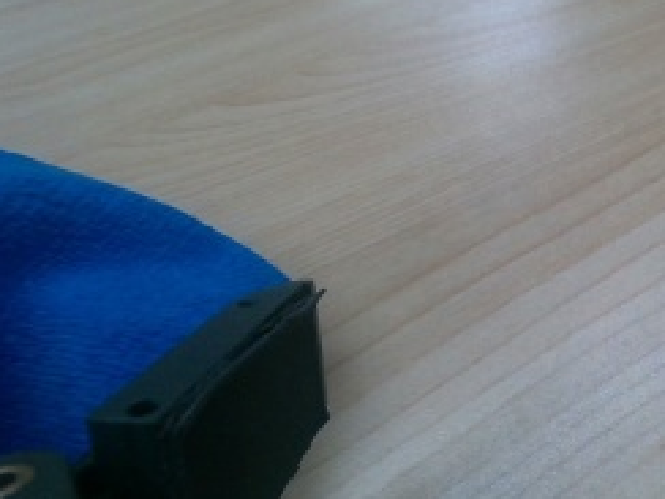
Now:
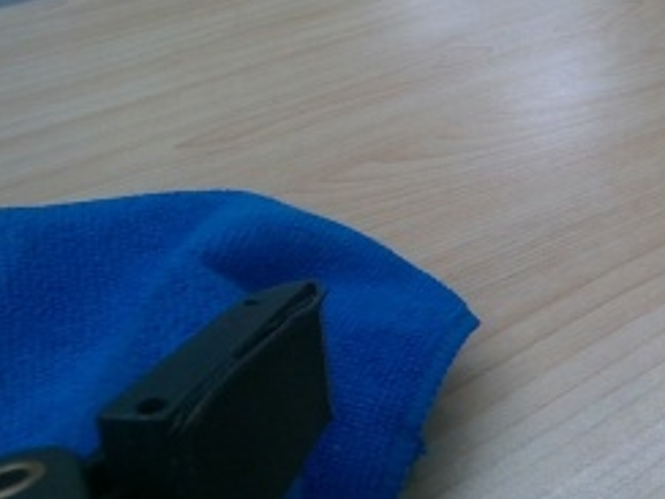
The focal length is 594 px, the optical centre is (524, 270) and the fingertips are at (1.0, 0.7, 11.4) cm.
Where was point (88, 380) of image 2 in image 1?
out of view
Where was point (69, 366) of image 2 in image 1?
out of view
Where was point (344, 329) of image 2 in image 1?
[96, 333]
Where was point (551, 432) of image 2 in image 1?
[416, 439]
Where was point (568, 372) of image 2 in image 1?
[441, 361]
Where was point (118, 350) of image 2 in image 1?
out of view
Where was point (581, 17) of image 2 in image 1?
out of view
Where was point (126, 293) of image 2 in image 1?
out of view
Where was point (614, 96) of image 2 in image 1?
[518, 21]
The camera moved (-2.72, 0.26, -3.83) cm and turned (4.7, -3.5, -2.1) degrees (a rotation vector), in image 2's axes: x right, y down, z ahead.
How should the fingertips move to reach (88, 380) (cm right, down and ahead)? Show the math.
Same point in image 1: out of view, so can't triangulate
Depth by eye ≈ 12.8 cm
Right of the camera = (x - centre x) × depth / focal length = (88 - 524) × 12.8 / 594 = -9.4 cm
Down from the camera = (y - centre y) × depth / focal length = (380 - 270) × 12.8 / 594 = 2.4 cm
From the fingertips = (right, down, depth) - fingertips = (-9.4, 2.4, 12.8) - (1.0, 0.7, 11.4) = (-10.4, 1.7, 1.4) cm
Is that point where the fingertips would close? no
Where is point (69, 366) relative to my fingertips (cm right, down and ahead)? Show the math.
Same point in image 1: out of view, so can't triangulate
Depth by eye ≈ 13.9 cm
Right of the camera ≈ -10.8 cm
Down from the camera ≈ 2.3 cm
From the fingertips = (right, down, depth) - fingertips = (-10.8, 2.3, 13.9) - (1.0, 0.7, 11.4) = (-11.8, 1.6, 2.5) cm
Is that point where the fingertips would close? no
